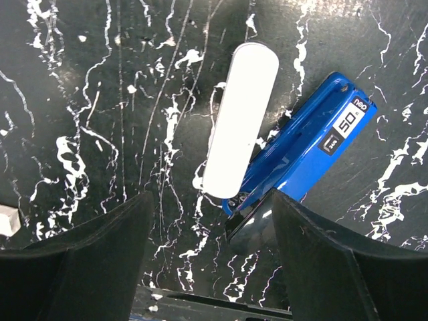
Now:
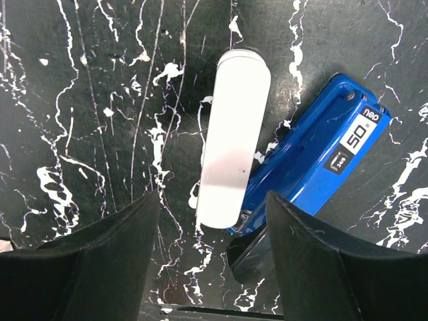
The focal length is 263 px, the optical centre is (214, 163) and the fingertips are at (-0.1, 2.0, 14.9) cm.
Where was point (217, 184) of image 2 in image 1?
[223, 156]
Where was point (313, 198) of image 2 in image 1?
[306, 176]
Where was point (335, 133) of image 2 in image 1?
[329, 118]
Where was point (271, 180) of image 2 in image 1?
[269, 164]
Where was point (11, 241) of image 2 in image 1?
[19, 209]
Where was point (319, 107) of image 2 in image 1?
[317, 99]
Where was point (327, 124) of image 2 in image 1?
[323, 115]
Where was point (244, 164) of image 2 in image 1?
[249, 138]
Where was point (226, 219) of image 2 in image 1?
[227, 190]
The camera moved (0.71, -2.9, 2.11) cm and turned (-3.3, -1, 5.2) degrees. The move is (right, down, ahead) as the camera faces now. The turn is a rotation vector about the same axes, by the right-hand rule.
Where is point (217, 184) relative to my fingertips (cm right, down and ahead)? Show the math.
In image 1: (223, 156)
Lens distortion: small
With the camera's turn undone = (223, 156) rotated by (3.3, 1, -5.2) degrees = (226, 140)
Disparity in y = 140 - 184 = -44 px
Pixels from centre = 140 - 163 = -23 px
Depth = (focal length × move down - pixels from centre × move ahead) / disparity = (263 × (-2.9) - (-23) × 2.11) / (-44) = (-762.7 - (-48.53)) / (-44) = -714.17 / (-44) = 16.2 cm
Right of the camera = (x - centre x) × depth / focal length = (217 - 214) × 16.2 / 263 = 0.2 cm
Down from the camera = (y - centre y) × depth / focal length = (184 - 163) × 16.2 / 263 = 1.3 cm
Offset = (right, down, depth) - fingertips = (0.2, 1.3, 16.2) - (-0.1, 2.0, 14.9) = (0.3, -0.7, 1.3) cm
Between the fingers? maybe
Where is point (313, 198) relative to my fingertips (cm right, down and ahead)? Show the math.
In image 1: (306, 176)
Lens distortion: small
With the camera's turn undone = (306, 176) rotated by (3.3, 1, -5.2) degrees = (311, 152)
Disparity in y = 152 - 198 = -46 px
Pixels from centre = 152 - 163 = -11 px
Depth = (focal length × move down - pixels from centre × move ahead) / disparity = (263 × (-2.9) - (-11) × 2.11) / (-46) = (-762.7 - (-23.21)) / (-46) = -739.49 / (-46) = 16.1 cm
Right of the camera = (x - centre x) × depth / focal length = (313 - 214) × 16.1 / 263 = 6.1 cm
Down from the camera = (y - centre y) × depth / focal length = (198 - 163) × 16.1 / 263 = 2.1 cm
Offset = (right, down, depth) - fingertips = (6.1, 2.1, 16.1) - (-0.1, 2.0, 14.9) = (6.2, 0.1, 1.2) cm
Between the fingers? no
